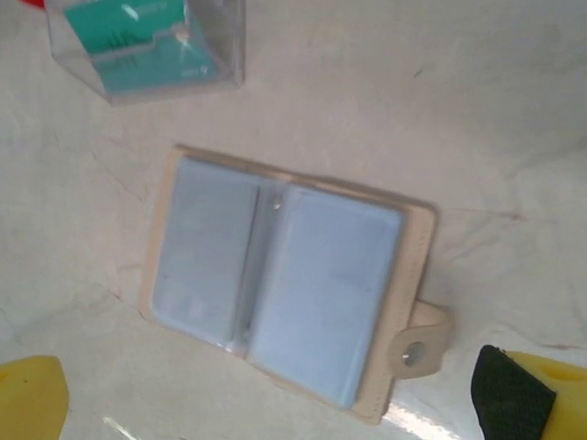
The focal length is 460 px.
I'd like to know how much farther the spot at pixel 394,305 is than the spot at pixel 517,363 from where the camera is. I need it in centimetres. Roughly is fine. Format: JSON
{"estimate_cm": 13}

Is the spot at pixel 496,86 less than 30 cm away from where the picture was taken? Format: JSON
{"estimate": true}

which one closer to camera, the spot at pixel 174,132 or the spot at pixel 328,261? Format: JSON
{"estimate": "spot at pixel 328,261"}

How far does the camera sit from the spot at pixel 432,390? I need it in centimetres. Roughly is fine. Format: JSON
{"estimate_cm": 21}

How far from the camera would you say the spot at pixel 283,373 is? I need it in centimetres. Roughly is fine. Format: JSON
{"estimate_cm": 23}

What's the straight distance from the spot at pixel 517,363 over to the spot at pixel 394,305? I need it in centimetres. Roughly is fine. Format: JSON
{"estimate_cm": 13}

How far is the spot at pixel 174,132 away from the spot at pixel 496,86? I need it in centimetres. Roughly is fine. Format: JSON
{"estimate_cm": 18}

